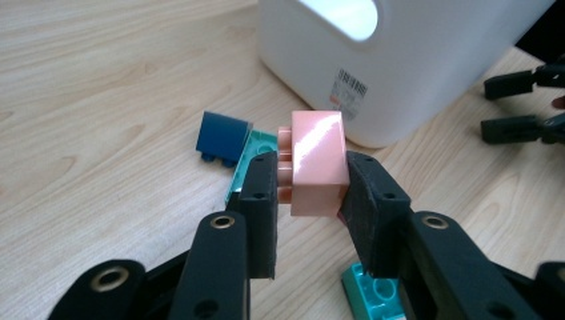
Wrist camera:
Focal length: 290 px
What is the depth value of the pink block at (319, 162)? I need it in millimeters. Tell me briefly.

The pink block at (319, 162) sits 100 millimetres from the camera.

Out of the spot at (439, 18) and the spot at (475, 219), which one is the farther away? Use a full sentence.

For the spot at (439, 18) versus the spot at (475, 219), the deeper object is the spot at (475, 219).

What's the 3D distance the spot at (100, 140) to the spot at (439, 18)? I need it in millimeters. Use a full sentence.

The spot at (100, 140) and the spot at (439, 18) are 228 millimetres apart.

Can you tell if the spot at (104, 152) is more than 130 millimetres away from the camera? Return a boolean.

true

Does the spot at (189, 76) lie farther from the camera than the spot at (411, 106)? Return a boolean.

true

